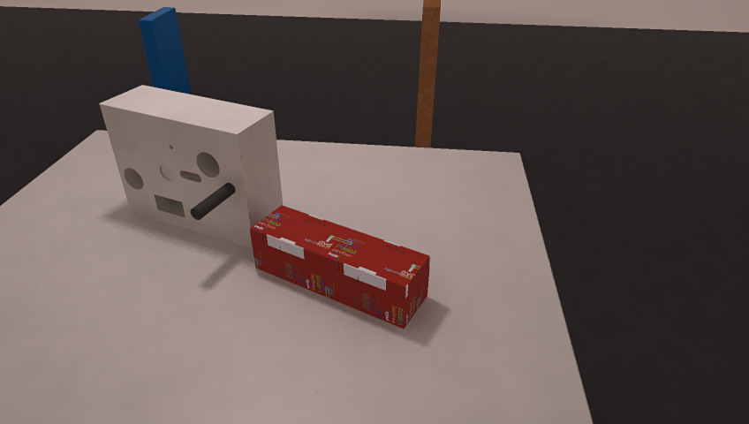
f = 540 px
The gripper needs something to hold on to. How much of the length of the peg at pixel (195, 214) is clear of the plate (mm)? 64 millimetres.
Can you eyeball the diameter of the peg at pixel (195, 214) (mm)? 15 millimetres.
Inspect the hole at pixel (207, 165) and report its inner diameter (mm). 35 millimetres.
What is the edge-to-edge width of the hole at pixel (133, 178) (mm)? 33 millimetres.
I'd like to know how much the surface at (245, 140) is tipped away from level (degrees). 90°.
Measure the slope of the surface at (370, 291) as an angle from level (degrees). 90°.
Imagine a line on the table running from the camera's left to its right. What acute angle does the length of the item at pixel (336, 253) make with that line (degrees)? 30°.
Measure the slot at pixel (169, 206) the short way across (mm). 25 millimetres.
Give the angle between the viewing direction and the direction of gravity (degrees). 57°.
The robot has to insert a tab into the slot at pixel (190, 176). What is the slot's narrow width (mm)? 12 millimetres.
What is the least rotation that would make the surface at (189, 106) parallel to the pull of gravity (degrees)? 90°.
